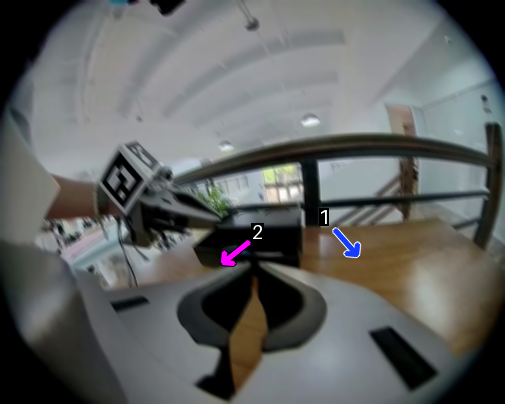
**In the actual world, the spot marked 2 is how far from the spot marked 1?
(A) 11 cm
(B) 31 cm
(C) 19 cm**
B

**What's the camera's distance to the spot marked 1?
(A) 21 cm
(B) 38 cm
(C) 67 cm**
A

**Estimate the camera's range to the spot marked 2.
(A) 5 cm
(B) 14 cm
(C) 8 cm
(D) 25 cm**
D

